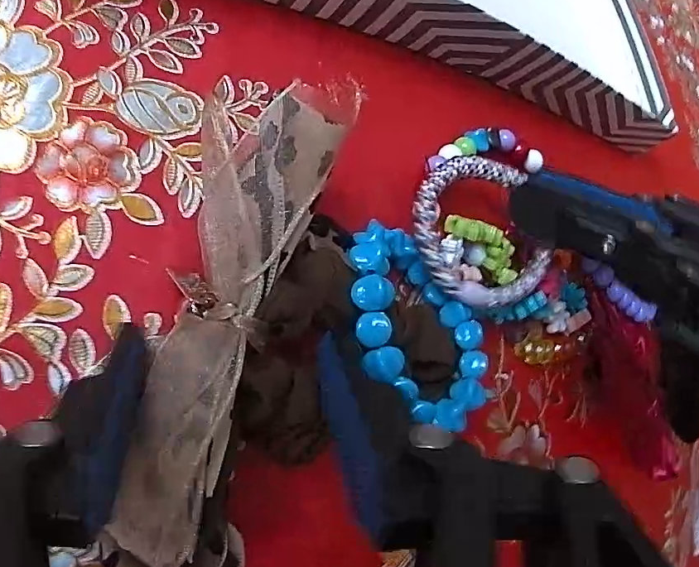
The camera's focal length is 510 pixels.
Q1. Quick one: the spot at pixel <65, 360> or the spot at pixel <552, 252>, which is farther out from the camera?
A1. The spot at pixel <552, 252>.

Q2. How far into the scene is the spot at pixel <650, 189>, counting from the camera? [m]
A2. 0.287 m.

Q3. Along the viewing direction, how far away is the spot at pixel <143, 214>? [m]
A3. 0.132 m.

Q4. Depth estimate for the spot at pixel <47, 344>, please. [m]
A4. 0.114 m.

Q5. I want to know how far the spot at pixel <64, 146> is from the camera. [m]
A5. 0.123 m.

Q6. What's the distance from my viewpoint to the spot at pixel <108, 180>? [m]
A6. 0.128 m.

